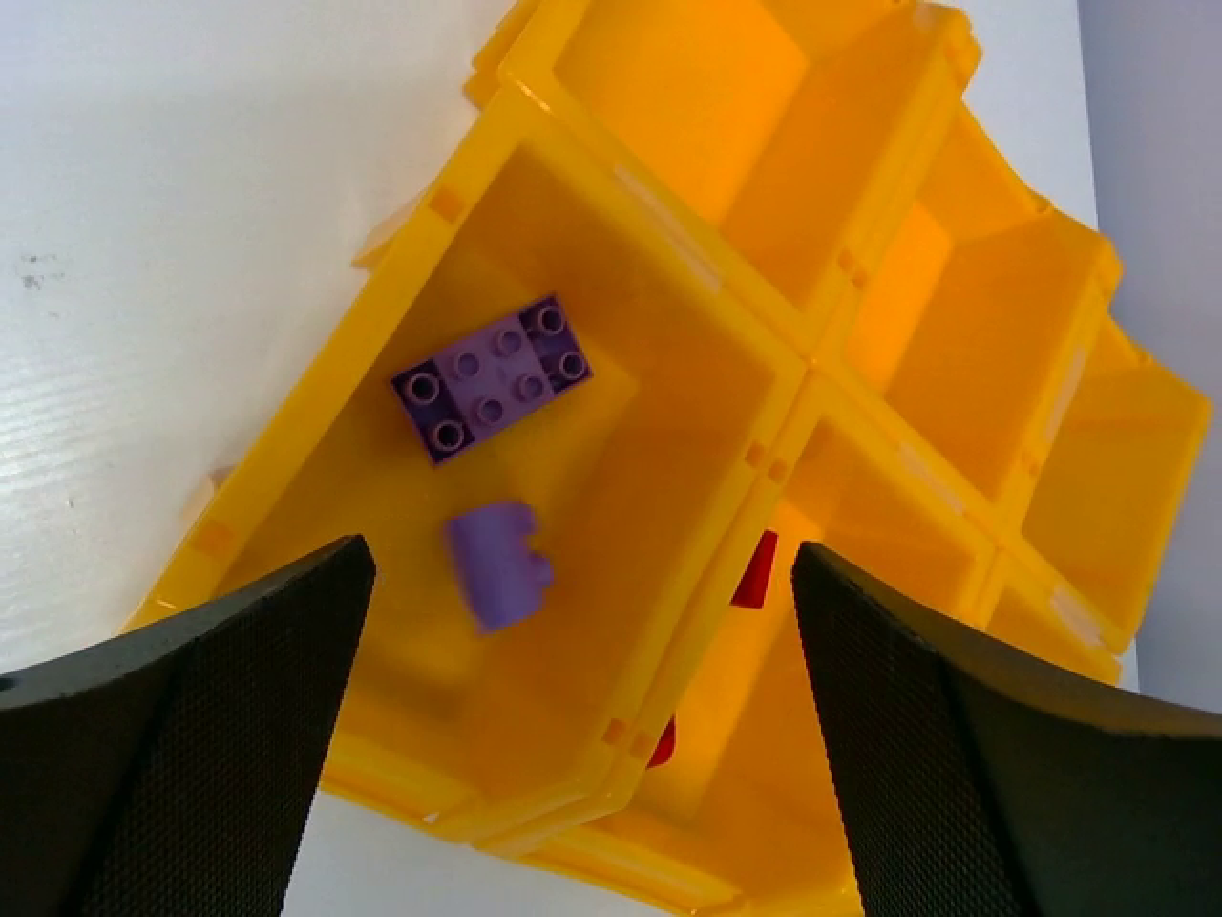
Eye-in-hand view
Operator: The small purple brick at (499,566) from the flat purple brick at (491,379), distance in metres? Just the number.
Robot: 0.059
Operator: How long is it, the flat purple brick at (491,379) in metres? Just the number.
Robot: 0.061
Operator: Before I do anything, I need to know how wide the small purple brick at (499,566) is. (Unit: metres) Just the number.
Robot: 0.028
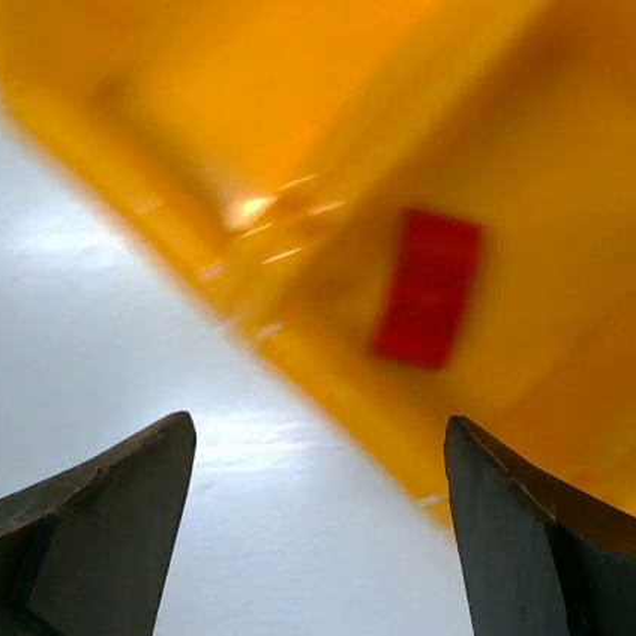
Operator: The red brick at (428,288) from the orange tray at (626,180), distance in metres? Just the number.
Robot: 0.090
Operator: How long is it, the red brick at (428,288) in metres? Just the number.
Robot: 0.060
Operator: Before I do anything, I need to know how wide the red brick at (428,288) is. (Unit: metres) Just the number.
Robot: 0.029
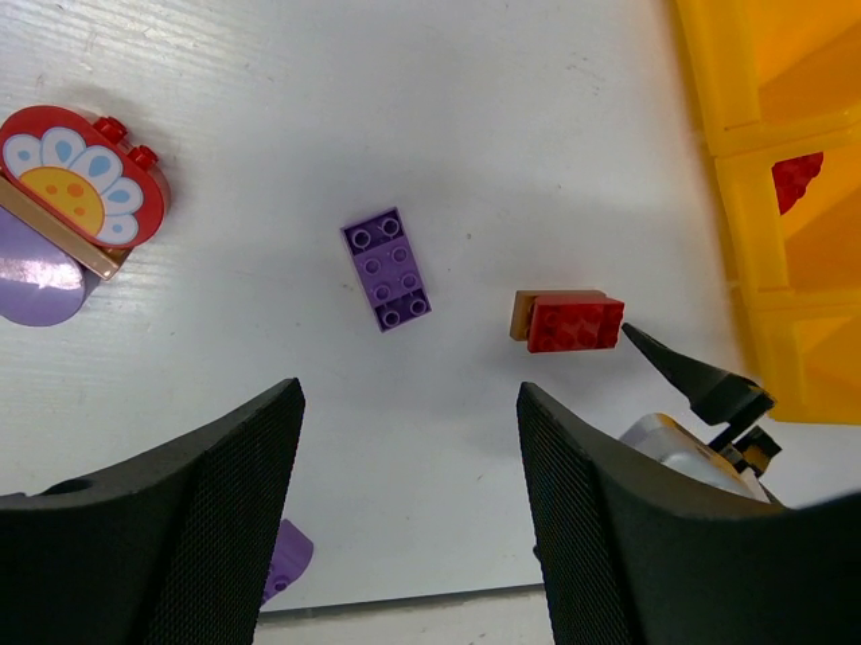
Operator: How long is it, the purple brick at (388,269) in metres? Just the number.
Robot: 0.061
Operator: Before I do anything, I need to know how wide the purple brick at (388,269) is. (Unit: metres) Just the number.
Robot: 0.031
